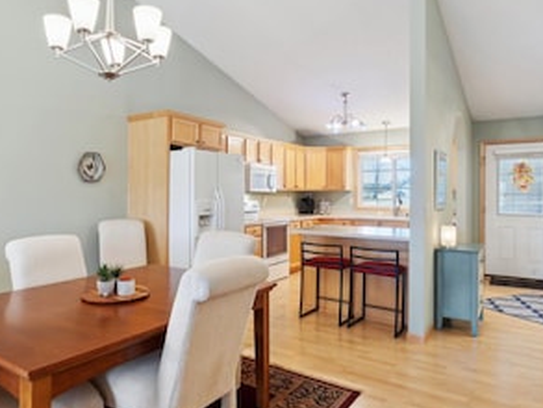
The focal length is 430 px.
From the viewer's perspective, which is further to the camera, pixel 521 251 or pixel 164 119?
pixel 521 251

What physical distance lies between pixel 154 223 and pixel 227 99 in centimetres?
219

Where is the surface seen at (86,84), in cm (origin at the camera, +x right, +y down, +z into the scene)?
(-180, -115, 390)

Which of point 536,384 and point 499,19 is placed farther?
point 499,19

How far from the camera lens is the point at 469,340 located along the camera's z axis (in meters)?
3.85

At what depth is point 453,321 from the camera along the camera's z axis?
4299 mm

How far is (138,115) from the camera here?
4.28 meters

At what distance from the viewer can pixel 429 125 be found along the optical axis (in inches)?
149

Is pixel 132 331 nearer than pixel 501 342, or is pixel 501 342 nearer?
pixel 132 331

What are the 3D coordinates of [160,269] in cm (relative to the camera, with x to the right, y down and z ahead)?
(-78, 44, 287)

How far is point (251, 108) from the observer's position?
20.2ft

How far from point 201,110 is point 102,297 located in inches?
141

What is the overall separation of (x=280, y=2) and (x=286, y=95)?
1989 mm

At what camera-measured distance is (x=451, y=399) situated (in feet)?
9.08

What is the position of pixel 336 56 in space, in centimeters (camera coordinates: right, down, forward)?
(70, -172, 504)

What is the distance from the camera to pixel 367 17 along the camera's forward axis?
4.31m

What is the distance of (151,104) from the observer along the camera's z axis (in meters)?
4.54

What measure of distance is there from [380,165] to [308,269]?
3429 millimetres

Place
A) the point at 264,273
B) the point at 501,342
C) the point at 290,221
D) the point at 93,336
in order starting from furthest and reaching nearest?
the point at 290,221, the point at 501,342, the point at 264,273, the point at 93,336

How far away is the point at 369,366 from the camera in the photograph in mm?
3210

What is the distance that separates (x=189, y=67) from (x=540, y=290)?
5.31 metres

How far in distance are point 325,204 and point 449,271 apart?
3.79 m

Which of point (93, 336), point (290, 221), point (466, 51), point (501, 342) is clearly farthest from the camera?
point (290, 221)
